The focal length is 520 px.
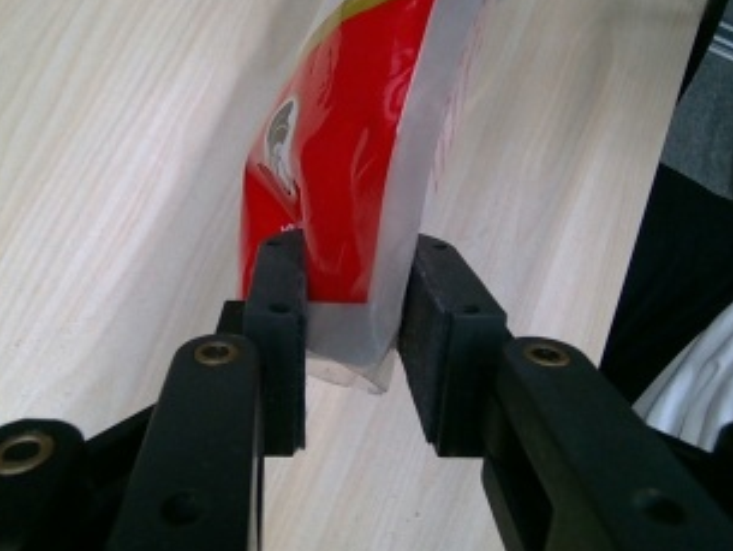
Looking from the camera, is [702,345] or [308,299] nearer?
[308,299]

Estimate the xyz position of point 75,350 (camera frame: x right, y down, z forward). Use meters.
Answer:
(-0.148, 0.038, 0.252)

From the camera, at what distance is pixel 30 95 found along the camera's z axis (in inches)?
11.02

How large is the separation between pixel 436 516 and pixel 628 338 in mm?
214

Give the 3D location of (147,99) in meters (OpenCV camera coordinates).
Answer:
(-0.128, -0.102, 0.292)

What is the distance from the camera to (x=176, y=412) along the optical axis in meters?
0.063

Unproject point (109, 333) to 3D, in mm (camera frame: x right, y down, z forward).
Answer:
(-133, 30, 257)

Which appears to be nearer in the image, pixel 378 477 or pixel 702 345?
pixel 378 477

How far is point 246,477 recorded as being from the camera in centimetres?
5.5

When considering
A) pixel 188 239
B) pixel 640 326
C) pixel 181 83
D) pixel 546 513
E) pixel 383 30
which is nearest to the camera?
pixel 546 513

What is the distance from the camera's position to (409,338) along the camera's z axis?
0.101 metres

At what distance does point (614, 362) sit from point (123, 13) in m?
0.403

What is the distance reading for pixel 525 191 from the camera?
0.319 m

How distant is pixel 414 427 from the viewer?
273 mm

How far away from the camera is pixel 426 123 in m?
0.095

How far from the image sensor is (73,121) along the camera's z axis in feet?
0.921

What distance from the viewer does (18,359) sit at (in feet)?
0.805

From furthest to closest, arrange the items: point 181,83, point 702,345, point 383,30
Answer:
point 702,345 > point 181,83 > point 383,30

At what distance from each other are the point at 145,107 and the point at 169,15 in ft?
0.212

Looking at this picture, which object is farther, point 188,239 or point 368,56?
point 188,239

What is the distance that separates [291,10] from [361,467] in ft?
0.898

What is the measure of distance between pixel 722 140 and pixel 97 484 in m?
1.341

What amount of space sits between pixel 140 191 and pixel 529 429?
0.863ft
